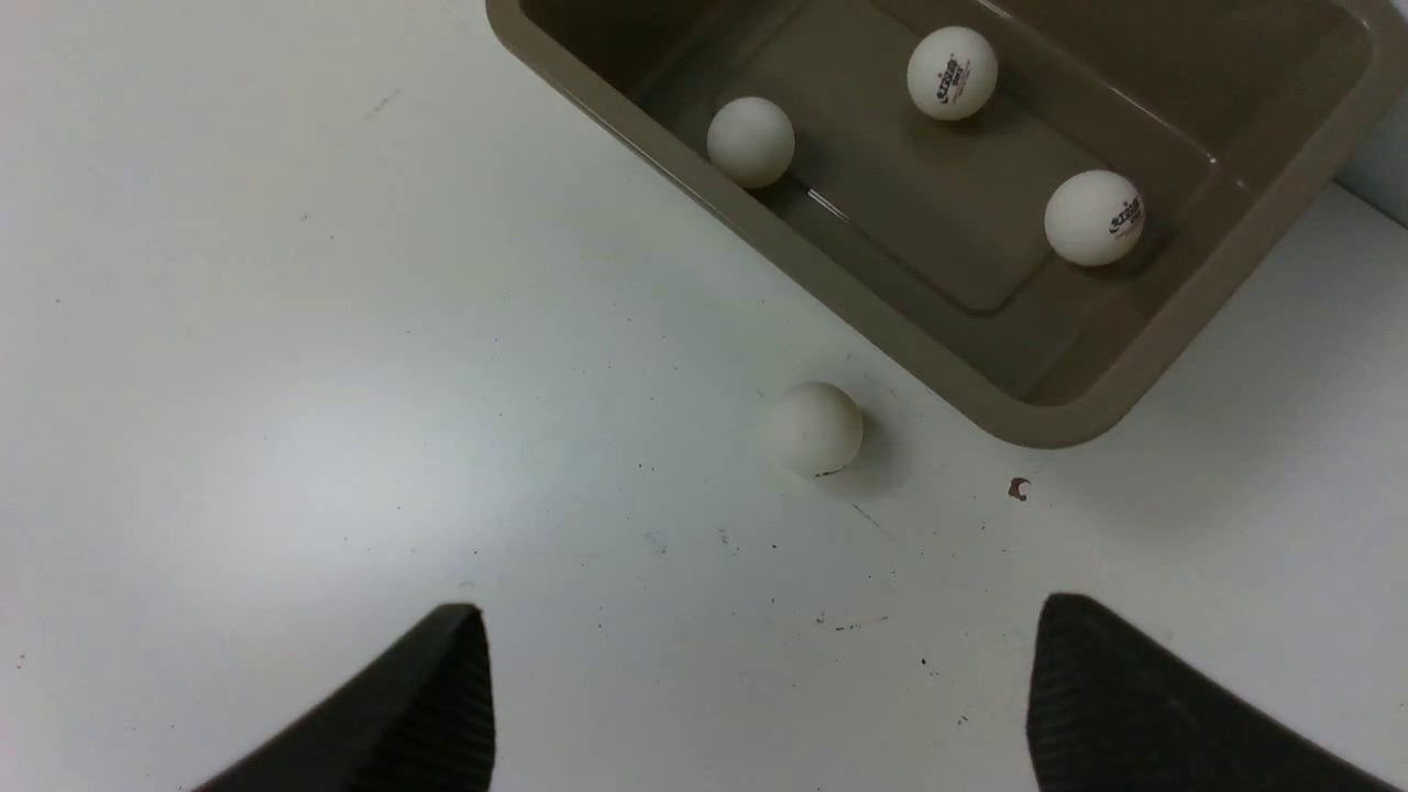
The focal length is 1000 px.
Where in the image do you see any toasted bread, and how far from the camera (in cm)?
I can't find the toasted bread in this picture.
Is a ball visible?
Yes
